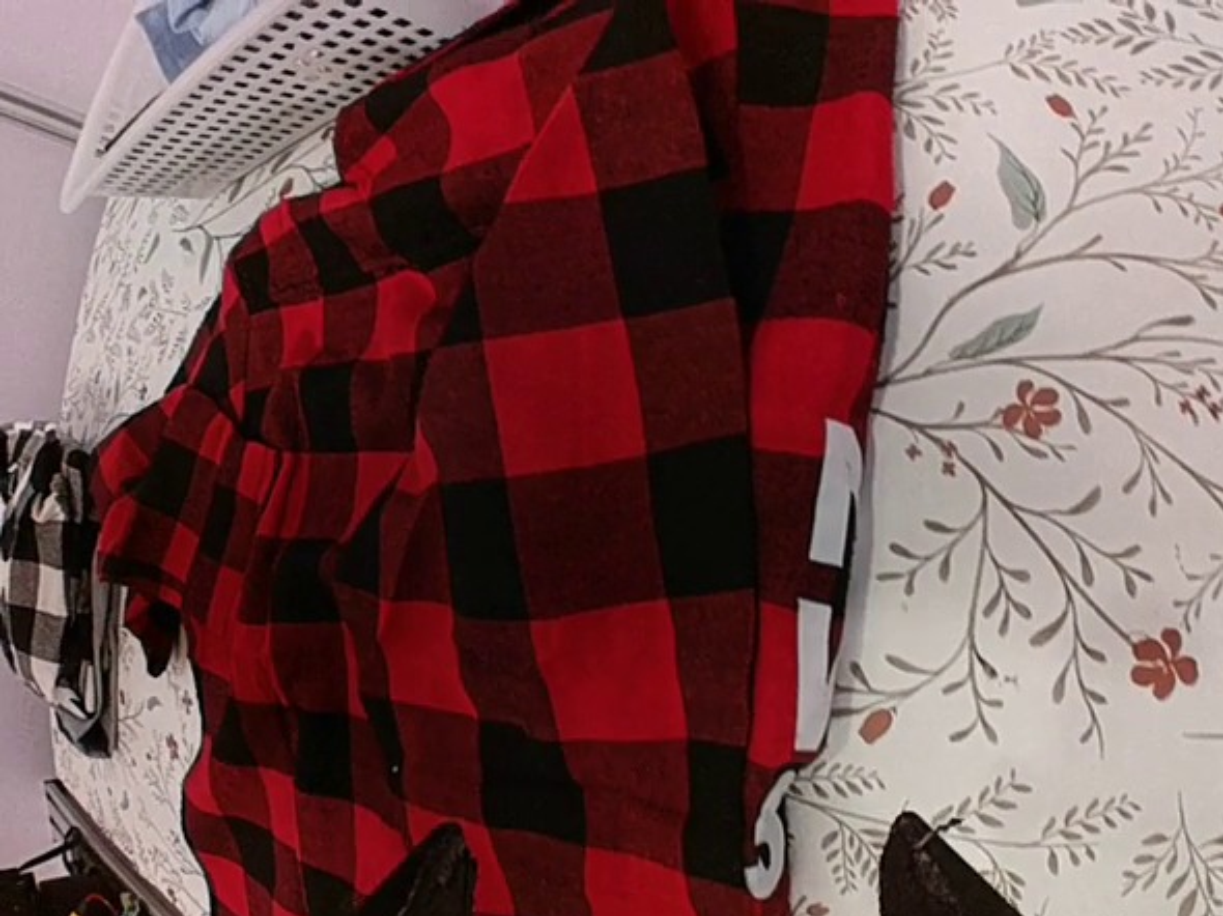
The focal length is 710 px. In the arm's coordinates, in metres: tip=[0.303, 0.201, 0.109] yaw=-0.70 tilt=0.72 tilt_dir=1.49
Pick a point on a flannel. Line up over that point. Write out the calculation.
Flannel: pixel (477, 485)
Going straight down, the gripper lands at: (824, 738)
Gap right in the image ≈ -0.091 m
Gap up in the image ≈ 0.068 m
Image right, in the arm's axes = (cos(yaw), sin(yaw)) = (cos(-0.70), sin(-0.70)) = (0.765, -0.644)
Image up, in the arm's axes = (-sin(yaw), cos(yaw)) = (0.644, 0.765)
Move = gap right * image right + gap up * image up = -0.091 * (0.765, -0.644) + 0.068 * (0.644, 0.765) = (-0.026, 0.111) m
Target = tip + move = (0.303, 0.201) + (-0.026, 0.111) = (0.277, 0.312) m
Length of the move = sqrt((-0.026)^2 + 0.111^2) = 0.114 m
Already lined up (within 0.02 m)? 0.114 >= 0.02, so no
